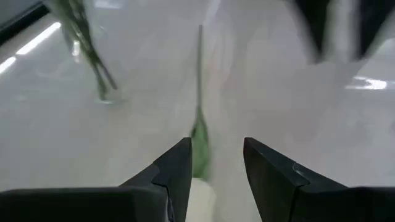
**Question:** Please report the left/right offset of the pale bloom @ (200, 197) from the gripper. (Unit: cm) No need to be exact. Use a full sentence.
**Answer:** Centering the tool tip on the pale bloom @ (200, 197) calls for a sideways translation of 1 centimetre to the left.

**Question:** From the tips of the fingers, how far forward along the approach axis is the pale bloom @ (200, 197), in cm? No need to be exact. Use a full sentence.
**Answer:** To be level with the pale bloom @ (200, 197), the gripper must still advance 5 centimetres.

